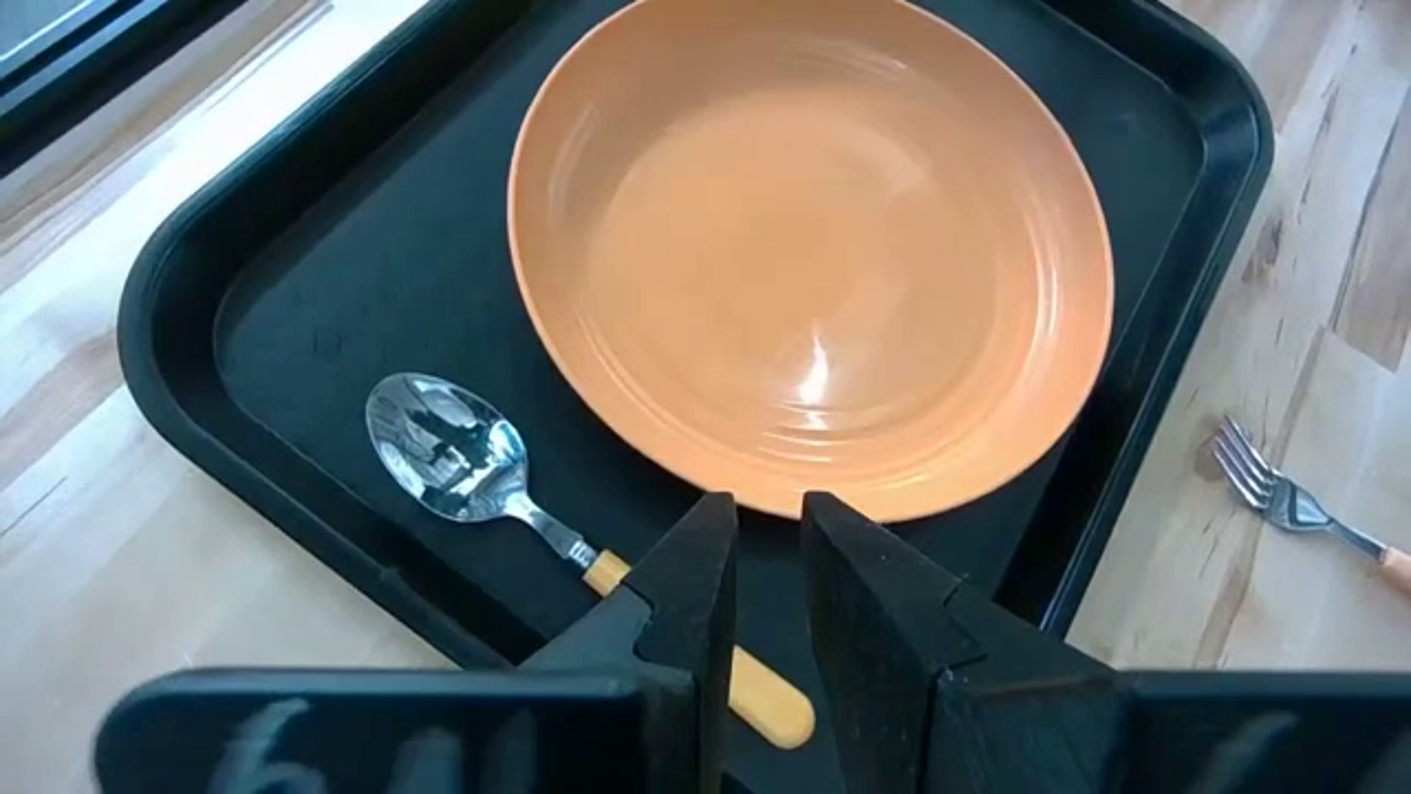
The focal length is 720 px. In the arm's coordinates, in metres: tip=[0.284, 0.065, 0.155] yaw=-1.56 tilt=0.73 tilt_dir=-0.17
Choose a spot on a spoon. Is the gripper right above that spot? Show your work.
Spoon: at (453, 453)
Spot straight below the gripper: (673, 615)
Offset right in the image ≈ -0.080 m
Offset up in the image ≈ 0.054 m
Image right, in the arm's axes = (cos(yaw), sin(yaw)) = (cos(-1.56), sin(-1.56)) = (0.011, -1.000)
Image up, in the arm's axes = (-sin(yaw), cos(yaw)) = (1.000, 0.011)
Move = offset right · image right + offset up · image up = -0.080 · (0.011, -1.000) + 0.054 · (1.000, 0.011) = (0.053, 0.081) m
New position = tip + move = (0.284, 0.065) + (0.053, 0.081) = (0.337, 0.146) m
Distance to move = √(0.053² + 0.081²) = 0.097 m
Lined up (within 0.02 m)? 0.097 ≥ 0.02, so no
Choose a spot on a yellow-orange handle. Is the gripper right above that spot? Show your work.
Yellow-orange handle: at (772, 704)
Spot straight below the gripper: (673, 615)
Offset right in the image ≈ 0.036 m
Offset up in the image ≈ -0.030 m
Image right, in the arm's axes = (cos(yaw), sin(yaw)) = (cos(-1.56), sin(-1.56)) = (0.011, -1.000)
Image up, in the arm's axes = (-sin(yaw), cos(yaw)) = (1.000, 0.011)
Move = offset right · image right + offset up · image up = 0.036 · (0.011, -1.000) + (-0.030) · (1.000, 0.011) = (-0.030, -0.036) m
New position = tip + move = (0.284, 0.065) + (-0.030, -0.036) = (0.254, 0.029) m
Distance to move = √((-0.030)² + (-0.036)²) = 0.047 m
Lined up (within 0.02 m)? 0.047 ≥ 0.02, so no
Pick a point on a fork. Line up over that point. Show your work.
Fork: at (1266, 488)
Spot straight below the gripper: (673, 615)
Offset right in the image ≈ 0.270 m
Offset up in the image ≈ 0.056 m
Image right, in the arm's axes = (cos(yaw), sin(yaw)) = (cos(-1.56), sin(-1.56)) = (0.011, -1.000)
Image up, in the arm's axes = (-sin(yaw), cos(yaw)) = (1.000, 0.011)
Move = offset right · image right + offset up · image up = 0.270 · (0.011, -1.000) + 0.056 · (1.000, 0.011) = (0.059, -0.269) m
New position = tip + move = (0.284, 0.065) + (0.059, -0.269) = (0.343, -0.204) m
Distance to move = √(0.059² + (-0.269)²) = 0.275 m
Lined up to begin with (within 0.02 m)? 0.275 ≥ 0.02, so no
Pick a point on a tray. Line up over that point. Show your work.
Tray: at (320, 279)
Spot straight below the gripper: (673, 615)
Offset right in the image ≈ -0.142 m
Offset up in the image ≈ 0.127 m
Image right, in the arm's axes = (cos(yaw), sin(yaw)) = (cos(-1.56), sin(-1.56)) = (0.011, -1.000)
Image up, in the arm's axes = (-sin(yaw), cos(yaw)) = (1.000, 0.011)
Move = offset right · image right + offset up · image up = -0.142 · (0.011, -1.000) + 0.127 · (1.000, 0.011) = (0.125, 0.143) m
New position = tip + move = (0.284, 0.065) + (0.125, 0.143) = (0.409, 0.208) m
Distance to move = √(0.125² + 0.143²) = 0.190 m
Lined up to begin with (within 0.02 m)? 0.190 ≥ 0.02, so no
